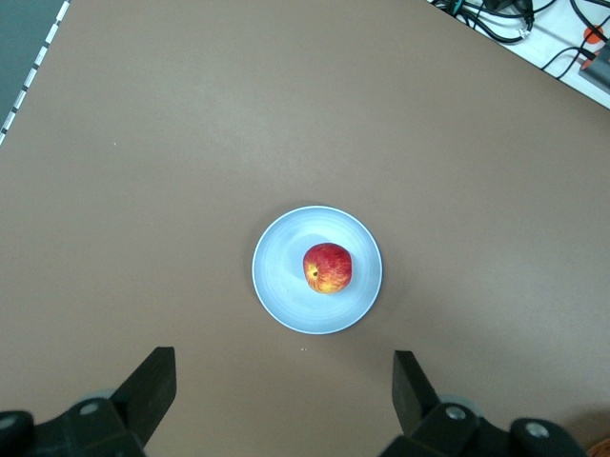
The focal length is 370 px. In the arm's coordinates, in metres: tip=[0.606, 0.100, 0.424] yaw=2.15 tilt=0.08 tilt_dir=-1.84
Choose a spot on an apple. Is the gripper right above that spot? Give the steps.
Apple: at (327, 261)
Spot straight below the gripper: (315, 269)
Offset right in the image ≈ 0.017 m
Offset up in the image ≈ 0.013 m
Image right, in the arm's axes = (cos(yaw), sin(yaw)) = (cos(2.15), sin(2.15)) = (-0.547, 0.837)
Image up, in the arm's axes = (-sin(yaw), cos(yaw)) = (-0.837, -0.547)
Move = offset right × image right + offset up × image up = 0.017 × (-0.547, 0.837) + 0.013 × (-0.837, -0.547) = (-0.020, 0.007) m
Target = tip + move = (0.606, 0.100) + (-0.020, 0.007) = (0.586, 0.107) m
Length of the move = √((-0.020)² + 0.007²) = 0.021 m
Lined up (within 0.02 m)? 0.021 ≥ 0.02, so no
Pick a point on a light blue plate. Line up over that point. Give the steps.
Light blue plate: at (308, 311)
Spot straight below the gripper: (315, 269)
Offset right in the image ≈ -0.016 m
Offset up in the image ≈ -0.073 m
Image right, in the arm's axes = (cos(yaw), sin(yaw)) = (cos(2.15), sin(2.15)) = (-0.547, 0.837)
Image up, in the arm's axes = (-sin(yaw), cos(yaw)) = (-0.837, -0.547)
Move = offset right × image right + offset up × image up = -0.016 × (-0.547, 0.837) + (-0.073) × (-0.837, -0.547) = (0.070, 0.027) m
Target = tip + move = (0.606, 0.100) + (0.070, 0.027) = (0.676, 0.127) m
Length of the move = √(0.070² + 0.027²) = 0.075 m
Lined up before moving (within 0.02 m)? 0.075 ≥ 0.02, so no
